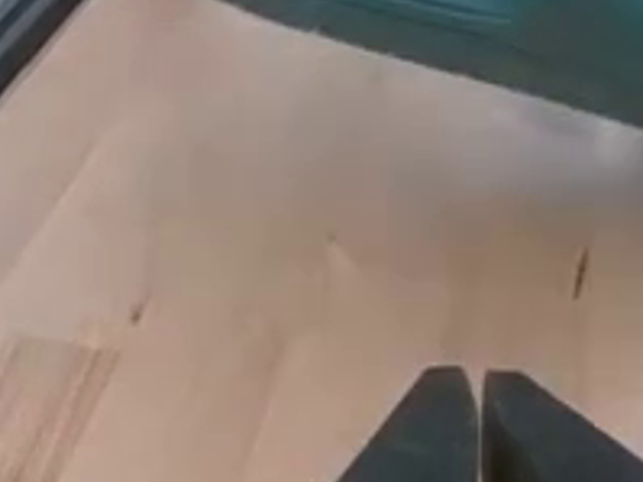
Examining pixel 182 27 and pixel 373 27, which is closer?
pixel 373 27

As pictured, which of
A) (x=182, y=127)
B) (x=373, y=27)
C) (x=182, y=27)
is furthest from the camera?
(x=182, y=27)

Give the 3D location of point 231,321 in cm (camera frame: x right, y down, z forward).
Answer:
(-2.9, 2.6, 33.8)

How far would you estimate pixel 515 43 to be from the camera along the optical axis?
316 mm

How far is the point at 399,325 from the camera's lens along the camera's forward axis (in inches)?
13.43

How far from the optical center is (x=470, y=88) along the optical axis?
1.490 ft

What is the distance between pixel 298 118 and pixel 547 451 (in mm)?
354

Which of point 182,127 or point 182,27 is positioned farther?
point 182,27

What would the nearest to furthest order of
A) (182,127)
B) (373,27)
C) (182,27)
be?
(373,27)
(182,127)
(182,27)

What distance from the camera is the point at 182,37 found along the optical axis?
471 millimetres

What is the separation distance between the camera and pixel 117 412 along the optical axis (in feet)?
1.006

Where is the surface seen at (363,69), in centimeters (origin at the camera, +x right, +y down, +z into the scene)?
(1.9, -7.5, 46.2)

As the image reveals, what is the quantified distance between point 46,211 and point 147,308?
0.062 meters

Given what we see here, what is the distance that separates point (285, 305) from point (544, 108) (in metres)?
0.168

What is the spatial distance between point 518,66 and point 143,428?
0.158 m

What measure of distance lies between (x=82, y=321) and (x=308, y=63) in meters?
0.178

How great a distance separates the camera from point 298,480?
29.2 centimetres

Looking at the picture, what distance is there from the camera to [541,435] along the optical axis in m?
0.083

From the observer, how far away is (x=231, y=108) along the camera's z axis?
1.412 feet

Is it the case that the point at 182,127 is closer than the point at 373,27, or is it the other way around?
the point at 373,27

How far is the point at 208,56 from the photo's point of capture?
460mm

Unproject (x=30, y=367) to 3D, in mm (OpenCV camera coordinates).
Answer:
(-87, 38, 318)

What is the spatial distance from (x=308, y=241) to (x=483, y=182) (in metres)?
0.078
